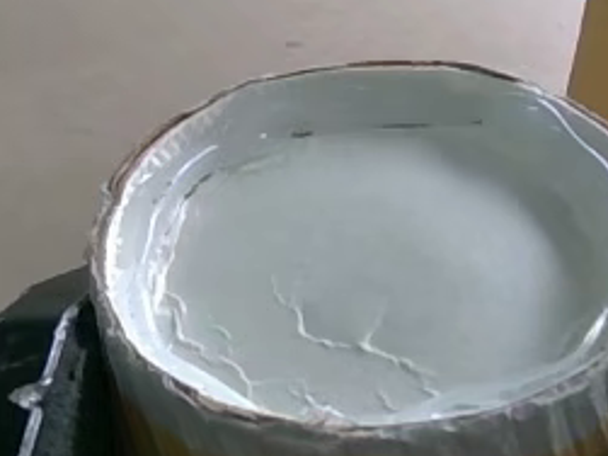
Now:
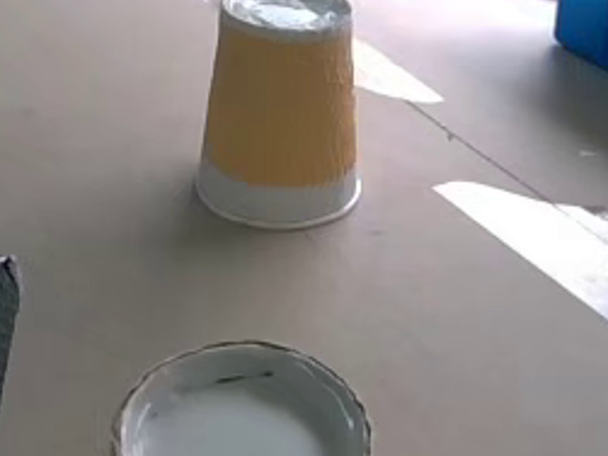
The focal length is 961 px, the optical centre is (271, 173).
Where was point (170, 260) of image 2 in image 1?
hidden
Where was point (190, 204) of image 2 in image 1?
hidden
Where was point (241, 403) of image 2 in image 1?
moved
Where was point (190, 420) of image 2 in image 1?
moved
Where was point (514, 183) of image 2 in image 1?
out of view
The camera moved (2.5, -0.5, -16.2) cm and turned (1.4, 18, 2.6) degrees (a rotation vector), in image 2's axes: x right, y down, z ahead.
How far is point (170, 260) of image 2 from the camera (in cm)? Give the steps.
Match in image 1: hidden, so can't triangulate
Estimated depth ~ 35.8 cm
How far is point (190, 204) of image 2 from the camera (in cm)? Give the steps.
Match in image 1: hidden, so can't triangulate
Estimated depth ~ 39.3 cm
